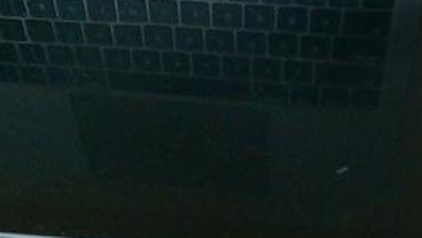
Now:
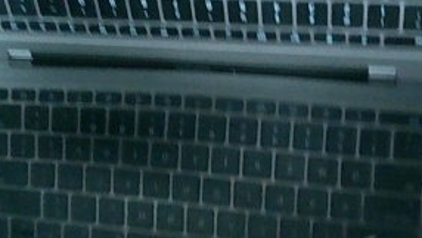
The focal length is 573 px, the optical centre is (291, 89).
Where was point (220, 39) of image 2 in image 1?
out of view
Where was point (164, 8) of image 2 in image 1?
out of view
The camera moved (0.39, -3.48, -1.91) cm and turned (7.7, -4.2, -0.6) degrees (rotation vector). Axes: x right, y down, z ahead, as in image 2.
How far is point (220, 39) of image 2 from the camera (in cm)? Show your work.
In image 1: out of view, so can't triangulate
Depth ≈ 32.2 cm
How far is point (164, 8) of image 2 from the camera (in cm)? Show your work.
In image 1: out of view, so can't triangulate
Depth ≈ 31.7 cm
